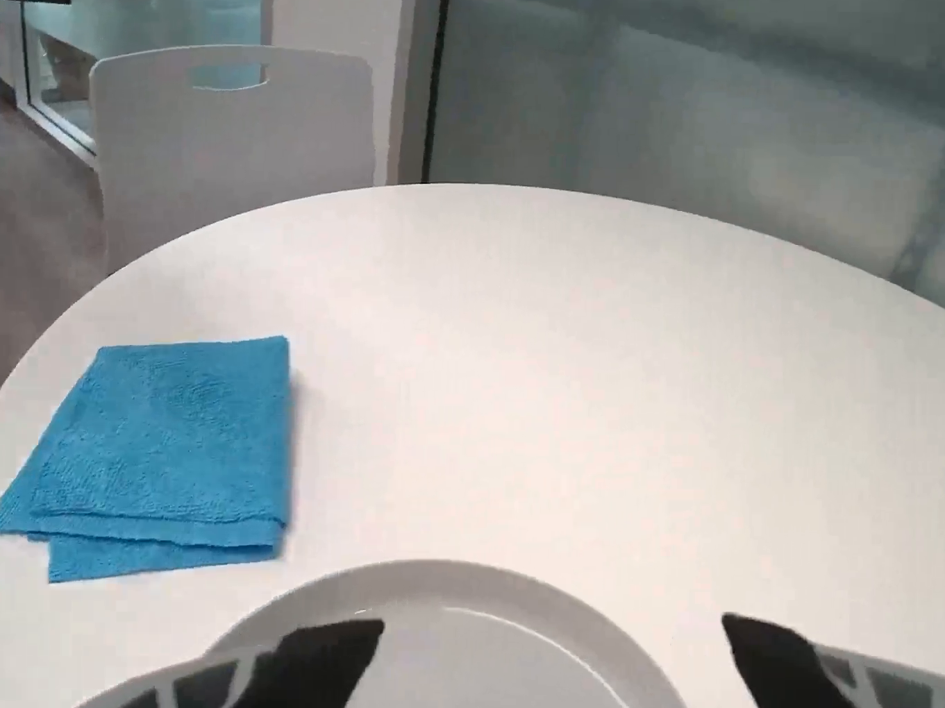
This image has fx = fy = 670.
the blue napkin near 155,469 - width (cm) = 12.6
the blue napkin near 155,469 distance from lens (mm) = 307
